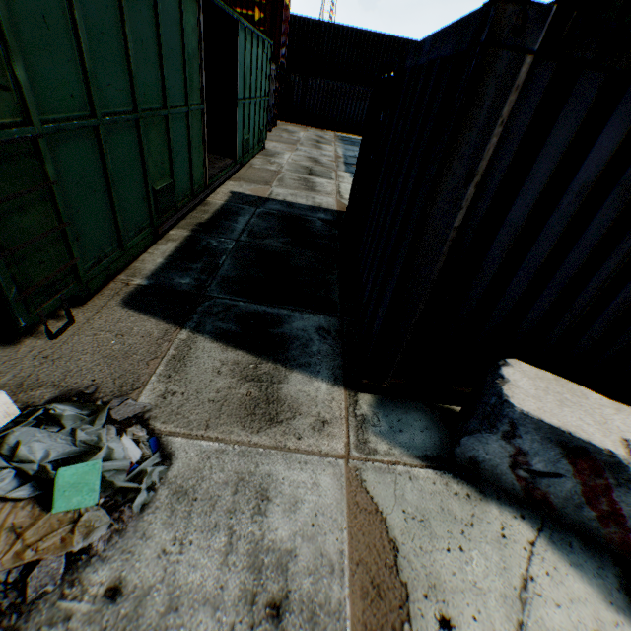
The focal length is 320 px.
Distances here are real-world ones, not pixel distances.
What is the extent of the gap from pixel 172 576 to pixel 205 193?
257 inches

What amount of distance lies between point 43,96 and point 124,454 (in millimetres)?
3075

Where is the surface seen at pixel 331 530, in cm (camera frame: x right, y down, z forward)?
(12, 153, 224)

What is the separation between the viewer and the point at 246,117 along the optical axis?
9.62m

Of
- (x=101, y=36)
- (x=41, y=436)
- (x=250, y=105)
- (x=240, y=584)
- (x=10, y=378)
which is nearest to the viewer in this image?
(x=240, y=584)

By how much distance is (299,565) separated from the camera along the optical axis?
6.71ft

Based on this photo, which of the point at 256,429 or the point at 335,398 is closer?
the point at 256,429

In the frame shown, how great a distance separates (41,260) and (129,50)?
8.77ft

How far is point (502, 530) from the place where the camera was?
2424mm

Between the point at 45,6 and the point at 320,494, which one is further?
the point at 45,6

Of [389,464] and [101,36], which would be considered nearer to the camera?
[389,464]

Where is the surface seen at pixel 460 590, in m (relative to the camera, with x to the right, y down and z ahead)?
(0.96, 1.81, 2.08)

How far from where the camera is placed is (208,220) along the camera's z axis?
6.34 metres

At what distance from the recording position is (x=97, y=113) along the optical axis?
3.28m

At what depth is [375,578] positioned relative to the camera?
81.0 inches

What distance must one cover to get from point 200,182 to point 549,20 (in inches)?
249

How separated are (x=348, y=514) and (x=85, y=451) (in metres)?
2.05

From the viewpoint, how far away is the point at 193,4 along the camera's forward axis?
5.11 meters

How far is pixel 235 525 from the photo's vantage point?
2164 millimetres

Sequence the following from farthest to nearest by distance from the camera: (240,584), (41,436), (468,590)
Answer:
(41,436) > (468,590) > (240,584)

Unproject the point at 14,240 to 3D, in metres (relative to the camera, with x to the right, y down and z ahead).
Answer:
(-2.52, -0.63, 2.63)

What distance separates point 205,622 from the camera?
177 cm

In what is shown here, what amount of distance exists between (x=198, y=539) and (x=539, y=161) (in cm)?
331
